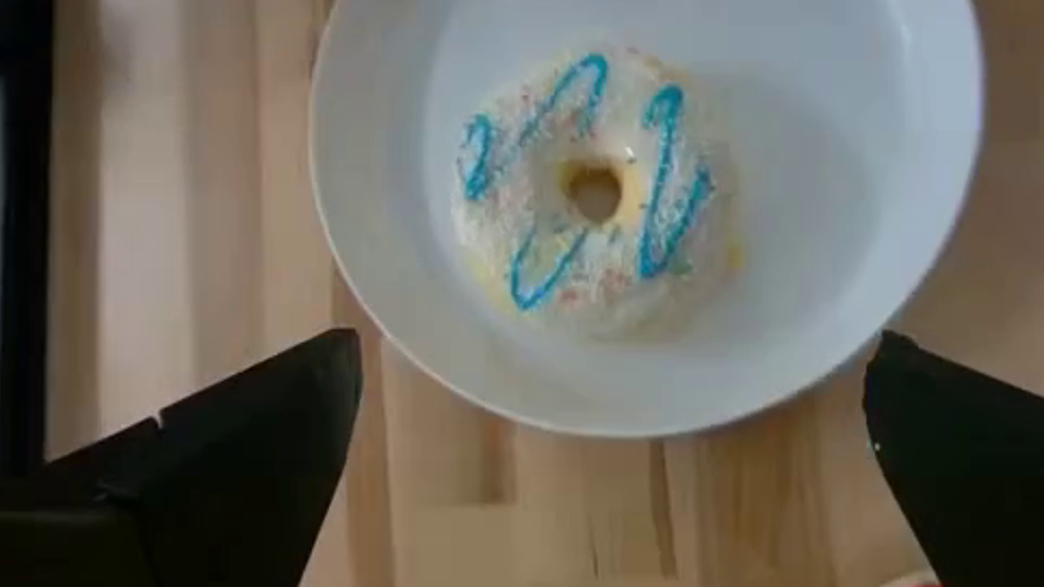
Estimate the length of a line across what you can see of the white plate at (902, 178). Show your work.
True span ≈ 18.9 cm
Opposite edges: (310, 145), (977, 145)
Span in pixels = 977 - 310 = 667 px
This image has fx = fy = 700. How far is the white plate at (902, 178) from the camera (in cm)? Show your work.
Distance = focal length × true span / span in pixels = 700 × 18.9 / 667 = 19.8 cm
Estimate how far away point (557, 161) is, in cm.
19.8
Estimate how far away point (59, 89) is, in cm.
27.8
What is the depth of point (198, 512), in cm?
6.5
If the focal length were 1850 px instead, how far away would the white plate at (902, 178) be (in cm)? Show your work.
Distance = focal length × true span / span in pixels = 1850 × 18.9 / 667 = 52.4 cm
